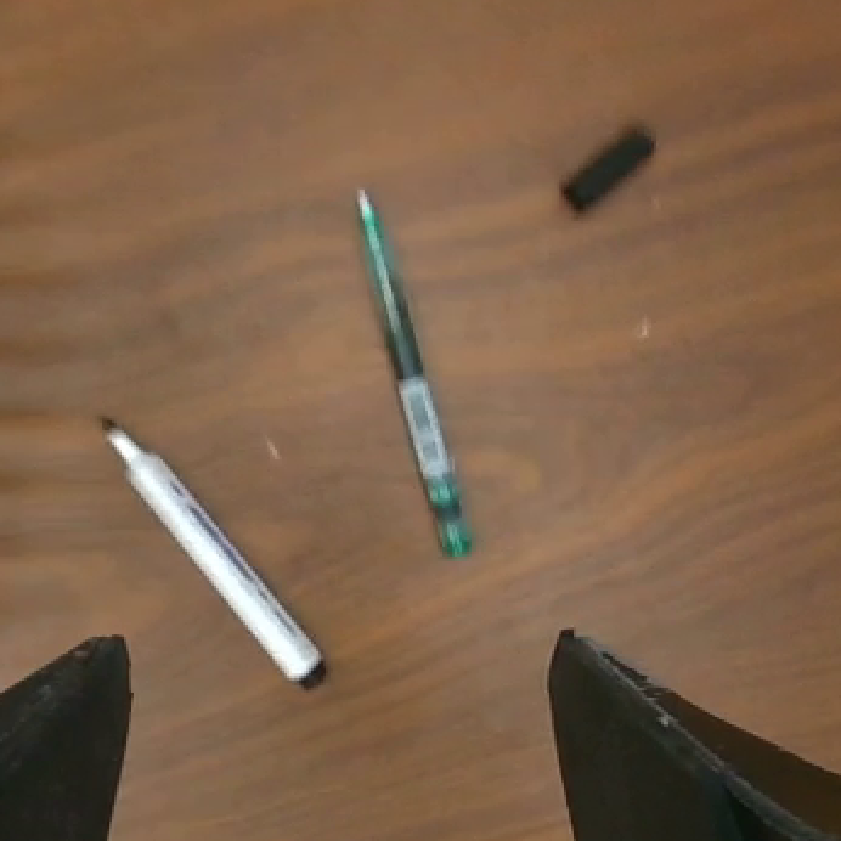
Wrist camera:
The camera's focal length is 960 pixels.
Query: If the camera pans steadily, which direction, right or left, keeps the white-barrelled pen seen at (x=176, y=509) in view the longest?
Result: left
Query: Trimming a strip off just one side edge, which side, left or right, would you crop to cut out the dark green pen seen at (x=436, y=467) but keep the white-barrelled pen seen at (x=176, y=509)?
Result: right
